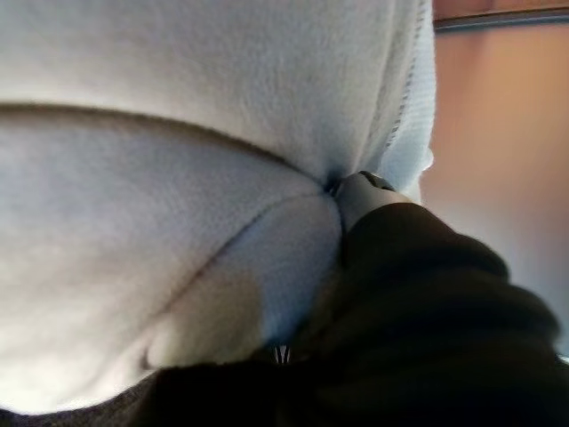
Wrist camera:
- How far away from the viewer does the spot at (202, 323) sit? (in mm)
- 61 mm
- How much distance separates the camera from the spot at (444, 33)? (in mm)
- 684 mm
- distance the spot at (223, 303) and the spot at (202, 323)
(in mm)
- 6 mm
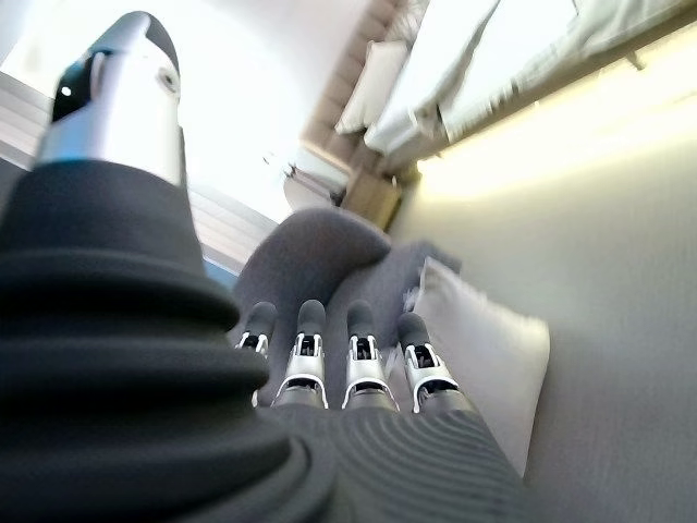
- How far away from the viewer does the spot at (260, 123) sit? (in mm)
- 2558 mm
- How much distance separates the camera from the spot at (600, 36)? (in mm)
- 938 mm
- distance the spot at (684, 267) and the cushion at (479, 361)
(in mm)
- 470 mm
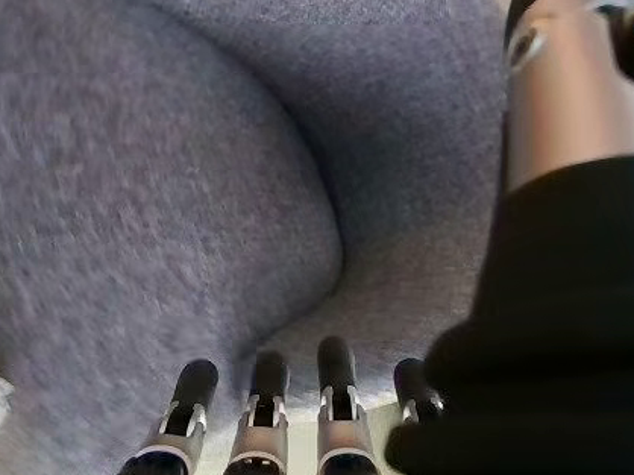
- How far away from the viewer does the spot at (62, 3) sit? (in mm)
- 479 mm
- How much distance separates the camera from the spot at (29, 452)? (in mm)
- 325 mm
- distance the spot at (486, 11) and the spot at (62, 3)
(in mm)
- 637 mm
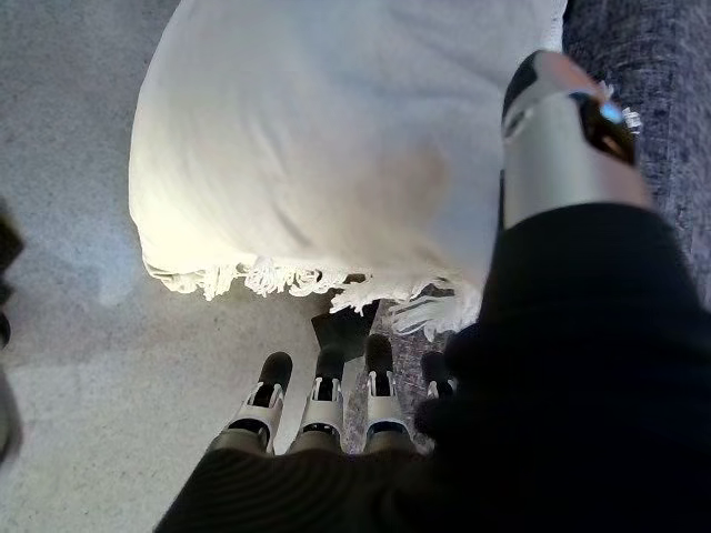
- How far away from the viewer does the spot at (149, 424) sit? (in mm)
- 341 mm
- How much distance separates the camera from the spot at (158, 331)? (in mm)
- 349 mm
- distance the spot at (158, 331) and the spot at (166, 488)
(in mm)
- 161 mm
